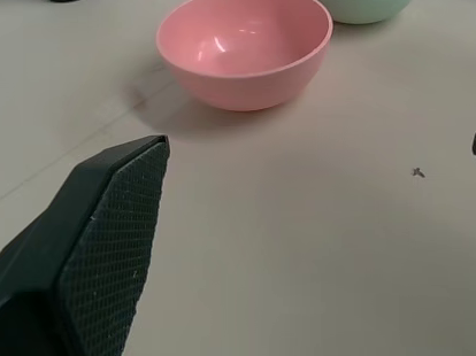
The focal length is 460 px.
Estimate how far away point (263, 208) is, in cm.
28.1
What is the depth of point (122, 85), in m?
0.391
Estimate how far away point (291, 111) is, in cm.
34.6
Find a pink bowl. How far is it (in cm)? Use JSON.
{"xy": [243, 47], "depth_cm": 40.5}
